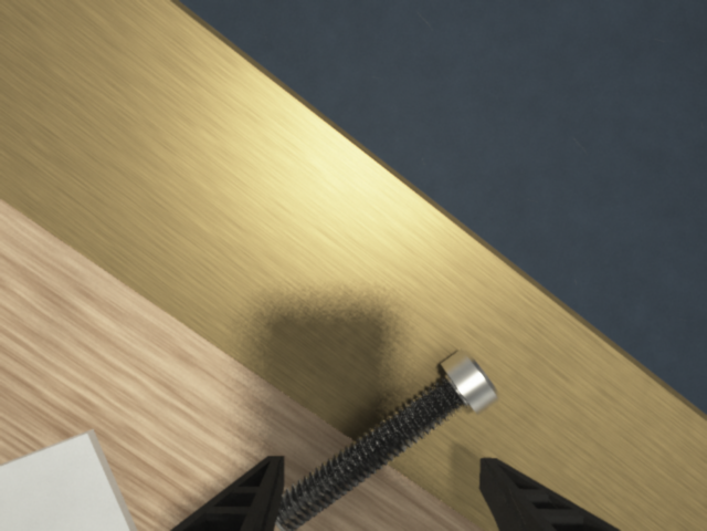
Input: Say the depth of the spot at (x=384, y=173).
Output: In camera coordinates, the spot at (x=384, y=173) has a depth of 5.8in.
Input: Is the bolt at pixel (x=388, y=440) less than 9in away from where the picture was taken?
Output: Yes
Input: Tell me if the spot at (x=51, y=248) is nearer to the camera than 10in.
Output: Yes
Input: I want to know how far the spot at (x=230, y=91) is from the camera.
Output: The spot at (x=230, y=91) sits 5.7in from the camera.
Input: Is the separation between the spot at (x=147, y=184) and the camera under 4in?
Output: No
